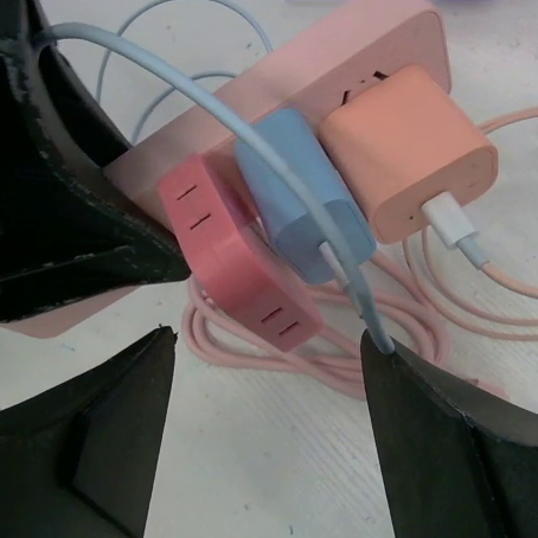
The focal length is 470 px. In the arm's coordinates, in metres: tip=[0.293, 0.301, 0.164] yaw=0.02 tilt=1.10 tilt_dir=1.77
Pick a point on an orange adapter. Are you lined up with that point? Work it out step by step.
Orange adapter: pixel (404, 152)
Spot straight below the gripper: (267, 339)
Gap right in the picture: about 0.046 m
Gap up in the picture: about 0.052 m
Picture right, in the arm's axes = (cos(yaw), sin(yaw)) = (cos(0.02), sin(0.02)) = (1.000, 0.020)
Picture up, in the arm's axes = (-sin(yaw), cos(yaw)) = (-0.020, 1.000)
Move = gap right * picture right + gap up * picture up = 0.046 * (1.000, 0.020) + 0.052 * (-0.020, 1.000) = (0.045, 0.053) m
New position = tip + move = (0.293, 0.301) + (0.045, 0.053) = (0.338, 0.354) m
Distance to move = sqrt(0.045^2 + 0.053^2) = 0.070 m
Lined up (within 0.02 m)? 0.070 >= 0.02, so no
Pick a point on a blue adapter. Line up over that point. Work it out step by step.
Blue adapter: pixel (303, 211)
Spot straight below the gripper: (267, 339)
Gap right in the picture: about 0.020 m
Gap up in the picture: about 0.032 m
Picture right, in the arm's axes = (cos(yaw), sin(yaw)) = (cos(0.02), sin(0.02)) = (1.000, 0.020)
Picture up, in the arm's axes = (-sin(yaw), cos(yaw)) = (-0.020, 1.000)
Move = gap right * picture right + gap up * picture up = 0.020 * (1.000, 0.020) + 0.032 * (-0.020, 1.000) = (0.019, 0.032) m
New position = tip + move = (0.293, 0.301) + (0.019, 0.032) = (0.312, 0.333) m
Distance to move = sqrt(0.019^2 + 0.032^2) = 0.037 m
Already lined up (within 0.02 m)? 0.037 >= 0.02, so no
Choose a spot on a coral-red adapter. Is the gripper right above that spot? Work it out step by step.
Coral-red adapter: pixel (232, 258)
Spot straight below the gripper: (267, 339)
Gap right in the picture: about 0.003 m
Gap up in the picture: about 0.017 m
Picture right, in the arm's axes = (cos(yaw), sin(yaw)) = (cos(0.02), sin(0.02)) = (1.000, 0.020)
Picture up, in the arm's axes = (-sin(yaw), cos(yaw)) = (-0.020, 1.000)
Move = gap right * picture right + gap up * picture up = 0.003 * (1.000, 0.020) + 0.017 * (-0.020, 1.000) = (0.003, 0.017) m
New position = tip + move = (0.293, 0.301) + (0.003, 0.017) = (0.296, 0.318) m
Distance to move = sqrt(0.003^2 + 0.017^2) = 0.017 m
Lined up (within 0.02 m)? 0.017 < 0.02, so yes
